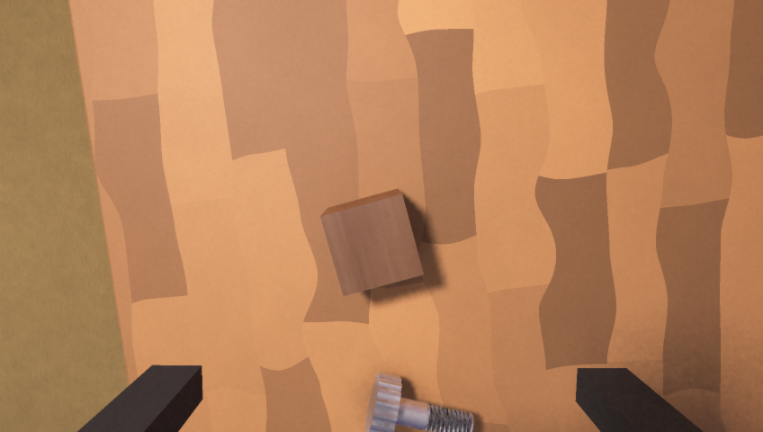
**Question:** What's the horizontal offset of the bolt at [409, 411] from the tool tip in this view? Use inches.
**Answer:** right: 0.6 inches

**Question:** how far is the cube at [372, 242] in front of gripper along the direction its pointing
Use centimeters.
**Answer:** approximately 12.1 centimeters

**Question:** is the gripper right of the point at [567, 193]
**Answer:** no

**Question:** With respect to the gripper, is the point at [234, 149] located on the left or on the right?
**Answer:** left

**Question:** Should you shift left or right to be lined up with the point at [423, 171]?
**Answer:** right

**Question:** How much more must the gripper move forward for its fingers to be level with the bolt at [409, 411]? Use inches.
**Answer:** approximately 5.5 inches

